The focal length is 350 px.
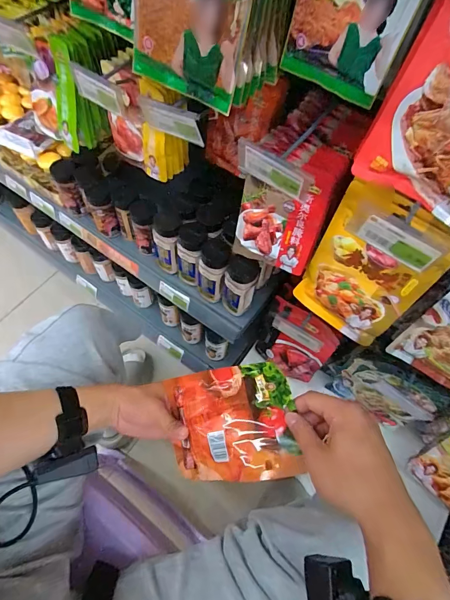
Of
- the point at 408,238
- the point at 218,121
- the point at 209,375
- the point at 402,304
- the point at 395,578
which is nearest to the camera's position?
the point at 395,578

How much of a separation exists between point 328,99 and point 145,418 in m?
0.518

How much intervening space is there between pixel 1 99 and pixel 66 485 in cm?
90.5

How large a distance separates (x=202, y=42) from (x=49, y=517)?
0.586 m

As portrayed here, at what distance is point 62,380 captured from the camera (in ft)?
1.535

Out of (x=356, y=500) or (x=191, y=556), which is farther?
(x=191, y=556)

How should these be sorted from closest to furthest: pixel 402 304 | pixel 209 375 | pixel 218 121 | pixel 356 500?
pixel 356 500
pixel 209 375
pixel 402 304
pixel 218 121

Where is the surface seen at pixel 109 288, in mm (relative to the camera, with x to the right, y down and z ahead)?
(-333, -33, 1002)

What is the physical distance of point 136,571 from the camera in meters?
0.426

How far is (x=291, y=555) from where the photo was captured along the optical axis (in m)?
0.386

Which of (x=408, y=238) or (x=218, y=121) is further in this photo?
(x=218, y=121)

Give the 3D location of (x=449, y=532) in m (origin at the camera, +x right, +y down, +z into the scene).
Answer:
(0.503, 0.522, 0.775)

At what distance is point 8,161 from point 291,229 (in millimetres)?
770

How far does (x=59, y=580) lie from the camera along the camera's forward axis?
1.275 feet

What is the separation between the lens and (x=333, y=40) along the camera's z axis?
365mm

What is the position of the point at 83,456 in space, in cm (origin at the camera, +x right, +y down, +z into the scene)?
(-17.5, 19.4, 42.8)

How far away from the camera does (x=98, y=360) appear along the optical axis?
0.522 meters

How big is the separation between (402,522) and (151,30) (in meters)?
0.541

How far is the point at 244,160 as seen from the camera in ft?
1.421

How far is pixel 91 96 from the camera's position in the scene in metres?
0.515

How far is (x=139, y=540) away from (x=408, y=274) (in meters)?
0.540

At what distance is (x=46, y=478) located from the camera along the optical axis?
0.408 m

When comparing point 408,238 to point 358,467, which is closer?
point 358,467
